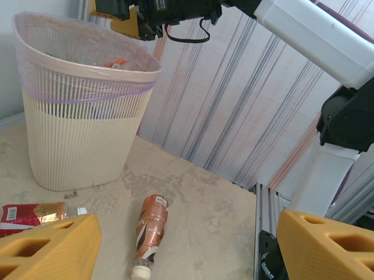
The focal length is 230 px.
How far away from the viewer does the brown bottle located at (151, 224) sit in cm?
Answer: 44.3 centimetres
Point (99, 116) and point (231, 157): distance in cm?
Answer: 49.9 centimetres
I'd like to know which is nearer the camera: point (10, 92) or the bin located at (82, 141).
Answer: The bin located at (82, 141)
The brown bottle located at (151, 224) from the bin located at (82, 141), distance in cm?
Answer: 20.6 centimetres
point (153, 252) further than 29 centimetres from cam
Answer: Yes
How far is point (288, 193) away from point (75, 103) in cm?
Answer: 71.8 centimetres
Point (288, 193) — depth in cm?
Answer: 77.6 centimetres
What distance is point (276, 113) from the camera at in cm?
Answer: 67.9 centimetres
